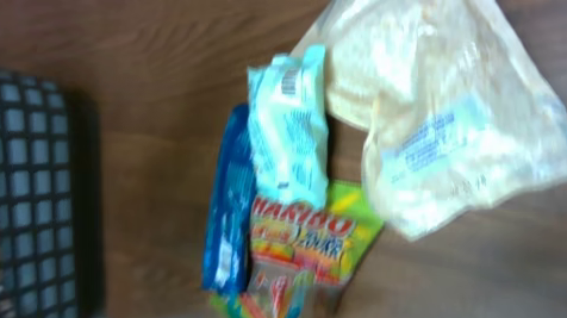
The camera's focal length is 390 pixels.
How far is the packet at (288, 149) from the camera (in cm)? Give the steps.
Actual size ≈ 12.0 cm
Opposite edges: (287, 57), (290, 203)
Size in the image = √((290 - 287)² + (203 - 57)²) = 146 px
Depth = focal length · actual size / size in the image = 390 · 12.0 / 146 = 32.1 cm
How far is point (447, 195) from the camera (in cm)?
25.7
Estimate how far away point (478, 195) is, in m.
0.25
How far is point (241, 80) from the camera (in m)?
0.38
